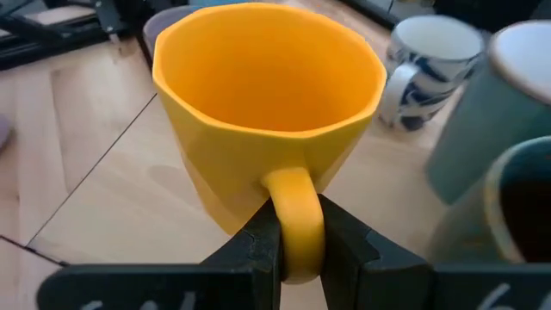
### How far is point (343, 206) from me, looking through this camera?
I'd estimate 242 millimetres.

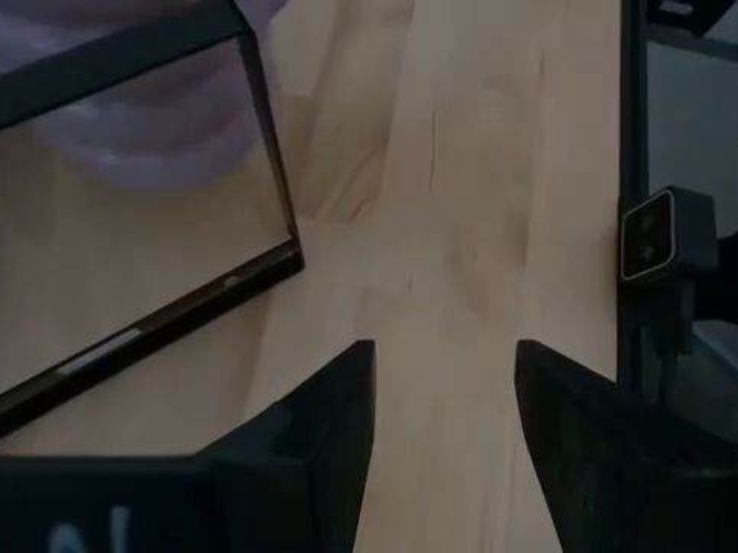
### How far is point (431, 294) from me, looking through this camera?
I'd estimate 281 millimetres.

